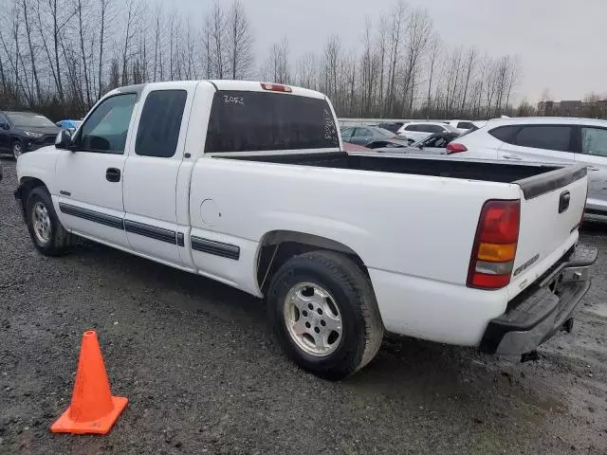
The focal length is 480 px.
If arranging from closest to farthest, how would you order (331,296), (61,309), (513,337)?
(513,337)
(331,296)
(61,309)

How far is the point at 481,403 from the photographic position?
296 cm

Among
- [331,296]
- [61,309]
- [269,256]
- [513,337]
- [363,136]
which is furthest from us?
[363,136]

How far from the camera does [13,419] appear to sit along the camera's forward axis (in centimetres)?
266

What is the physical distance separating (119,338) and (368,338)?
6.34ft

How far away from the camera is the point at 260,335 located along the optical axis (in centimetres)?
377

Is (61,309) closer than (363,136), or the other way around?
(61,309)

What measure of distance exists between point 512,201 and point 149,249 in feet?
9.61

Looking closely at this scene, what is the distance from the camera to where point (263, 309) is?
14.1 ft

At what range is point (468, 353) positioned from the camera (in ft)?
11.8

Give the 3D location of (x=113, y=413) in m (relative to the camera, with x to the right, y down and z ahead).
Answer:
(-1.05, 1.03, 2.67)

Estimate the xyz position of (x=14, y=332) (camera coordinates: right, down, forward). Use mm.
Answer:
(-2210, 802, 3697)

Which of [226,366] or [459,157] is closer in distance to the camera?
[226,366]

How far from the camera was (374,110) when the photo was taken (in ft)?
179

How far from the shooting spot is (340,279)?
2.82 metres

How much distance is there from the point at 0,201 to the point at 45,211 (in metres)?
4.83

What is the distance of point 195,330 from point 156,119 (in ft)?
5.76

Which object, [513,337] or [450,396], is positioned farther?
[450,396]

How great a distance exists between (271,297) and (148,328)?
3.96 ft

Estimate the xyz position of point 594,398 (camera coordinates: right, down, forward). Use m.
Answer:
(1.81, 1.07, 3.01)

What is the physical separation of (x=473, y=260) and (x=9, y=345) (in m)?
3.23

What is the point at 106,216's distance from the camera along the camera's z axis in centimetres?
441

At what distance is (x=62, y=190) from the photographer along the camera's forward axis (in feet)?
16.2
